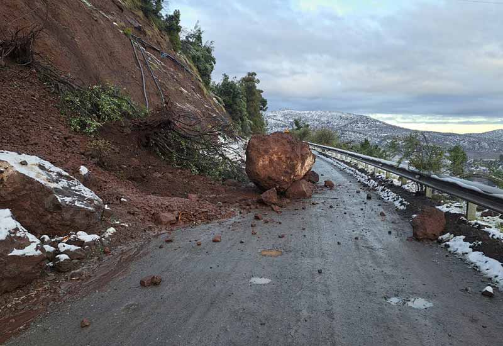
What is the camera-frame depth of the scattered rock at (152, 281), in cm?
377.7
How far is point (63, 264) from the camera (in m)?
4.10
